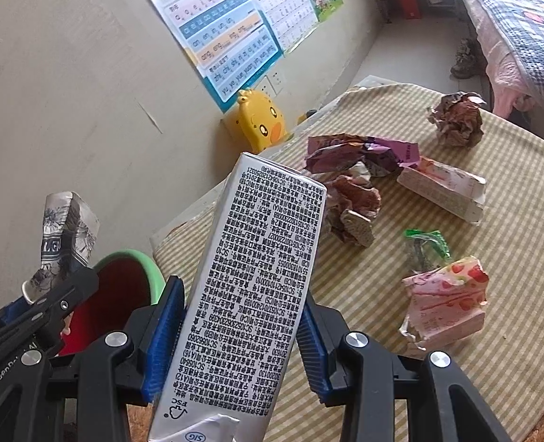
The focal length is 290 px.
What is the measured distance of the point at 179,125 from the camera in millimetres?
692

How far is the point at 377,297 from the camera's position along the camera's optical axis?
268 millimetres

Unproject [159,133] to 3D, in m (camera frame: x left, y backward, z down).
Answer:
(0.270, -0.651, -0.212)

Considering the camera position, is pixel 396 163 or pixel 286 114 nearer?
pixel 396 163

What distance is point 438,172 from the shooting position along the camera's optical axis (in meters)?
0.289

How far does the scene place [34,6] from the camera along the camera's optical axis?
0.316 meters

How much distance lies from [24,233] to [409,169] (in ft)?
2.203

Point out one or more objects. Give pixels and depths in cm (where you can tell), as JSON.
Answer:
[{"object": "upright silver carton", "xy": [249, 301], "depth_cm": 9.2}, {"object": "tablecloth", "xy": [520, 225]}]

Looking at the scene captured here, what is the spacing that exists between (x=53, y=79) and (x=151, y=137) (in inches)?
10.97

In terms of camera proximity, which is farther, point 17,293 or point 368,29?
point 368,29

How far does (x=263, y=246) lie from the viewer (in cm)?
9.8

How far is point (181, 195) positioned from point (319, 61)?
886 millimetres

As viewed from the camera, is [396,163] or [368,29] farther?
[368,29]

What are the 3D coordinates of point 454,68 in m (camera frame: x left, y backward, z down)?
(-0.925, -1.088, -0.722)

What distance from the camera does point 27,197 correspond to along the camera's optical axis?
1.398 ft

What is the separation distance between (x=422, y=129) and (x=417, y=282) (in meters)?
0.260

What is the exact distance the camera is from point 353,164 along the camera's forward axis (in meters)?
0.349

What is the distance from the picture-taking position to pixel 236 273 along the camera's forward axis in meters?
0.093
